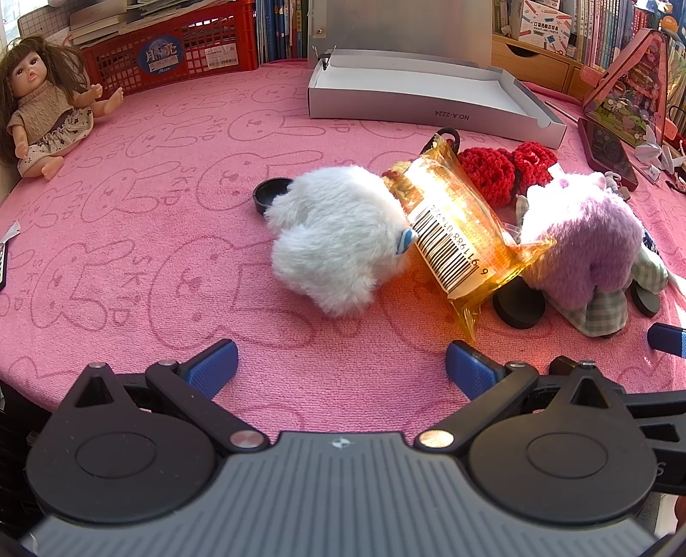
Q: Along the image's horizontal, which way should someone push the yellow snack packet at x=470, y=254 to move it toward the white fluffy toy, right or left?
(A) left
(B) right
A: (A) left
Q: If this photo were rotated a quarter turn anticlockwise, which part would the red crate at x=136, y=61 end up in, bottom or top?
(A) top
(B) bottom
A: (B) bottom
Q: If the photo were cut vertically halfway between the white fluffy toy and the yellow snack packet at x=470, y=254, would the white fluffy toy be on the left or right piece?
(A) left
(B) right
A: (A) left
